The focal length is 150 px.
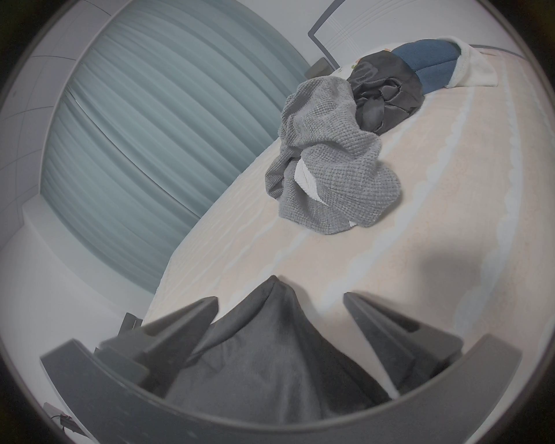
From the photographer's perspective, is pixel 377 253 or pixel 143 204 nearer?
pixel 377 253

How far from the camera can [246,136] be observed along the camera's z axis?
3.873 ft

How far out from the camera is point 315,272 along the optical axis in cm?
12.9

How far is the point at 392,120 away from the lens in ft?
0.53

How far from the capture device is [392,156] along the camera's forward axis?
14.1 centimetres

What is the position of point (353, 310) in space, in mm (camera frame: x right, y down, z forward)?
(48, 55, 79)

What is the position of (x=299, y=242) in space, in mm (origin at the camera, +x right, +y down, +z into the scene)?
(26, 22, 167)

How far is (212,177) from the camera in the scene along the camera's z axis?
1270mm

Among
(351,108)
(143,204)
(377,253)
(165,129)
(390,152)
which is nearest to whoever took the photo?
(377,253)

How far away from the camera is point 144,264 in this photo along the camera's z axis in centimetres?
144.5

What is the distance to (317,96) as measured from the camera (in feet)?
0.44

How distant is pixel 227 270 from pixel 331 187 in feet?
0.71

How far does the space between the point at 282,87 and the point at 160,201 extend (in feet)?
5.07

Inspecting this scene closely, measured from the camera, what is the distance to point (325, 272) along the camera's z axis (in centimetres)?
12.2

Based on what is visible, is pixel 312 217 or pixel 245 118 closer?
pixel 312 217

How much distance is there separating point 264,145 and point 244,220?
1135 millimetres

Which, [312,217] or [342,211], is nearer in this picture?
[342,211]

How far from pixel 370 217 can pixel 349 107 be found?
0.376 feet

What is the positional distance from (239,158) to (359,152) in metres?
1.32

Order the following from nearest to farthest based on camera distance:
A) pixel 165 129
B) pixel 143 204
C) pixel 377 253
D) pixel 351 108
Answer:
pixel 377 253 < pixel 351 108 < pixel 165 129 < pixel 143 204

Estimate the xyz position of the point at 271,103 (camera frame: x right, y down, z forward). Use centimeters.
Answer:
(-4.9, -104.1, 110.2)

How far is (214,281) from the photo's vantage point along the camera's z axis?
0.845 ft

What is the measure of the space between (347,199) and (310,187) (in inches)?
2.08
